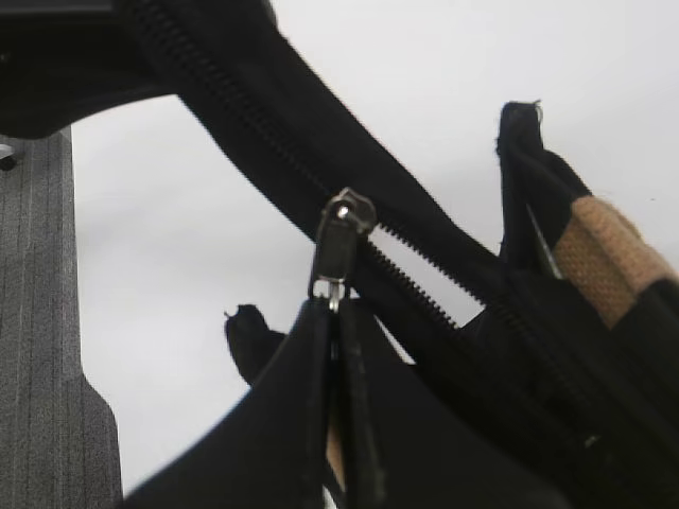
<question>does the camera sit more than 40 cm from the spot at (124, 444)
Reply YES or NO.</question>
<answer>NO</answer>
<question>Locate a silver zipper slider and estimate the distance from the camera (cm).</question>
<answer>(343, 239), 11.4 cm</answer>
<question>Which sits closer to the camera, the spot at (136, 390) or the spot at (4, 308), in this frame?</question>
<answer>the spot at (136, 390)</answer>
